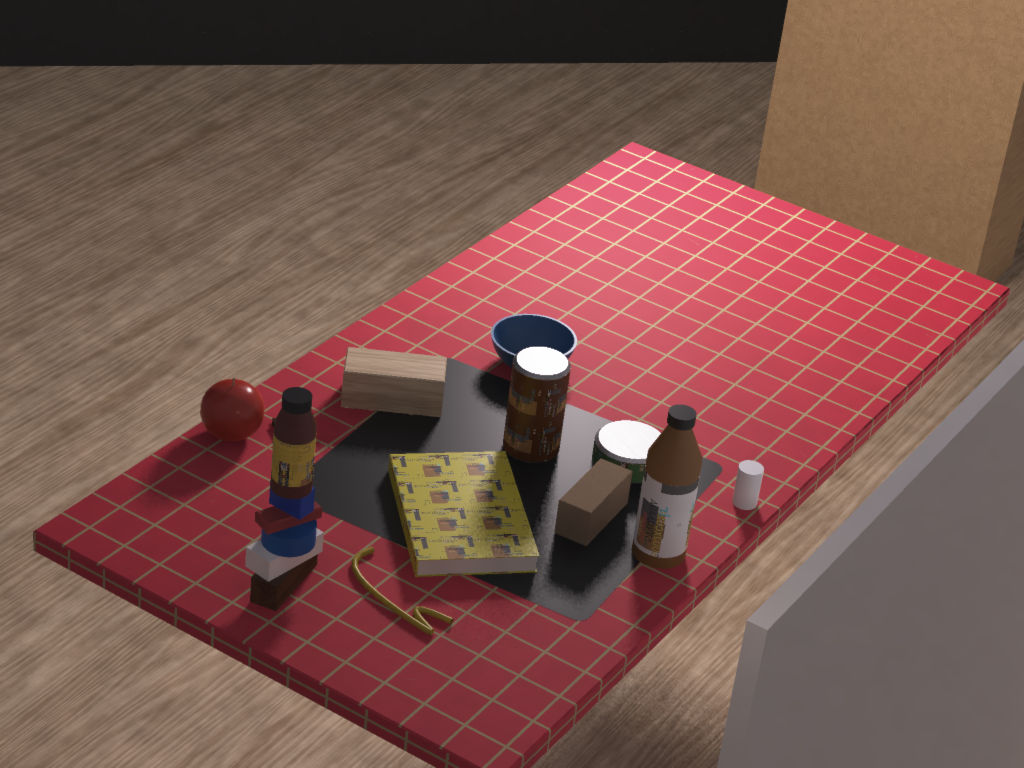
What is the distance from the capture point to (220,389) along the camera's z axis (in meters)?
2.628

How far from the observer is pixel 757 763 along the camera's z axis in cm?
208.7

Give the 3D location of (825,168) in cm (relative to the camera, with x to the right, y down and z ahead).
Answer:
(65.0, -44.6, 484.6)

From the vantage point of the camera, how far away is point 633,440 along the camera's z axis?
268.1cm

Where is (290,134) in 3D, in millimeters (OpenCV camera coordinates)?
(-485, -547, 5125)

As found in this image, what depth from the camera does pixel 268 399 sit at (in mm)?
2738

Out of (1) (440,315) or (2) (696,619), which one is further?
(2) (696,619)

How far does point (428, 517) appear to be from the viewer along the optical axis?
99.91 inches

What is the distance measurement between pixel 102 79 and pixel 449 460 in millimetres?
2861

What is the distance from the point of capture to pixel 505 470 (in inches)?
103.42

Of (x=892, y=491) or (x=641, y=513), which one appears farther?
(x=641, y=513)

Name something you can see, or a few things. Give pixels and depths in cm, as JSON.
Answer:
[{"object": "cylinder", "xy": [747, 485], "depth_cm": 263.2}, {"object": "box", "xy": [593, 502], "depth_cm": 255.3}]

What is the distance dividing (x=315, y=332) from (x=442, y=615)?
2.081 metres

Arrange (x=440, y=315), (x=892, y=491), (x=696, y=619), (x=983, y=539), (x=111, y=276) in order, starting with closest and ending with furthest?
(x=892, y=491)
(x=983, y=539)
(x=440, y=315)
(x=696, y=619)
(x=111, y=276)

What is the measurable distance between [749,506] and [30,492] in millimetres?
1684

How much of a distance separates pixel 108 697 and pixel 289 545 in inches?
48.95

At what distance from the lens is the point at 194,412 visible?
4189 millimetres

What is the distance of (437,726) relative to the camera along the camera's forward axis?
229.0cm
